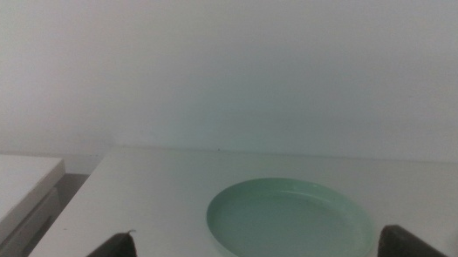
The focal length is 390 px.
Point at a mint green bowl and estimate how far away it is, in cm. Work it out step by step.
Location: (292, 232)
Edge pixels: (207, 216), (372, 245)
Size in the image = √((372 - 207)² + (245 - 216)²) = 168 px
Real size ≈ 18.9 cm
Distance = focal length × real size / size in the image = 390 × 18.9 / 168 = 43.9 cm
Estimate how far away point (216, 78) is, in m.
0.607
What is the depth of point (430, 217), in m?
0.508
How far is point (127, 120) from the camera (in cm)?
63.8
